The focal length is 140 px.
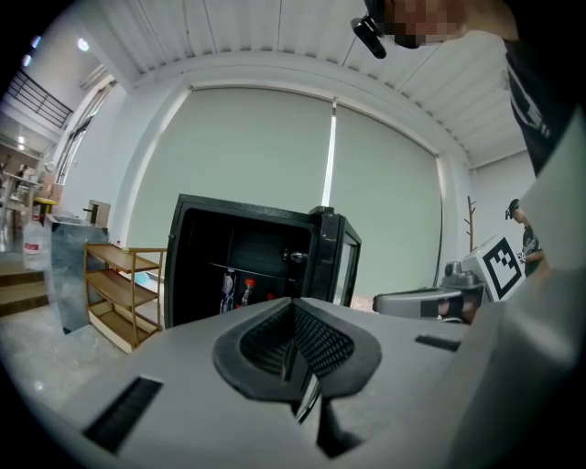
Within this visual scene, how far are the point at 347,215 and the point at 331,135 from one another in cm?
82.0

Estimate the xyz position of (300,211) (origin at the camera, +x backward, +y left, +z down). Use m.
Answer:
(-1.078, -0.073, -0.162)

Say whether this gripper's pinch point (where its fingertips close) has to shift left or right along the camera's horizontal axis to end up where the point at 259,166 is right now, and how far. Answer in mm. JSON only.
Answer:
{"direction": "left", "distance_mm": 271}

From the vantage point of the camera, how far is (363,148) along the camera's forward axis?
1.204m

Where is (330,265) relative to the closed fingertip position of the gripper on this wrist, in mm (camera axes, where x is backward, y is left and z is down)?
(-142, -65, 10)

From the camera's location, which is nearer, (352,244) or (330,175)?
(352,244)

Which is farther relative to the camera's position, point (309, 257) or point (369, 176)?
point (369, 176)

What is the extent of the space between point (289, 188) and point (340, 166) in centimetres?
52.3

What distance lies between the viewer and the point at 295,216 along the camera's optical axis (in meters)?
0.311

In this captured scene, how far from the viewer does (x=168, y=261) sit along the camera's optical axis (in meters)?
0.278

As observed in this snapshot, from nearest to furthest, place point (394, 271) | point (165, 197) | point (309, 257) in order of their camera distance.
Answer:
point (309, 257), point (165, 197), point (394, 271)

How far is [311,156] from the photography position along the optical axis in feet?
3.694

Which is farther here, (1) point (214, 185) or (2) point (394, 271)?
(2) point (394, 271)

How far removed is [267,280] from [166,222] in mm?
1053

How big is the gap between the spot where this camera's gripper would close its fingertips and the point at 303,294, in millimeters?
196

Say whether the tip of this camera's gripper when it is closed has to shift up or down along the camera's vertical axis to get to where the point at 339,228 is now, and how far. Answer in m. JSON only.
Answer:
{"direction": "up", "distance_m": 0.060}

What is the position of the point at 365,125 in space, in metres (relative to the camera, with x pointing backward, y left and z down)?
(-1.244, -0.855, -1.229)

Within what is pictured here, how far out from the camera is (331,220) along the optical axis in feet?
0.866

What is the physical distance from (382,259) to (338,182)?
814 millimetres

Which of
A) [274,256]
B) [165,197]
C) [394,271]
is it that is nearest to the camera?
[274,256]

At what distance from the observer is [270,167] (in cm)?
107.5

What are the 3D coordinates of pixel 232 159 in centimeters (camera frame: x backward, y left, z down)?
(-104.1, 50.1, -60.8)

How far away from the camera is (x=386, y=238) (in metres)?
1.159

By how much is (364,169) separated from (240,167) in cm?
114.3

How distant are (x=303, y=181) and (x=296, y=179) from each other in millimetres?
64

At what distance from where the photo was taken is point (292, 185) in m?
1.085

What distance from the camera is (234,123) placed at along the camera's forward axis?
3.503 ft
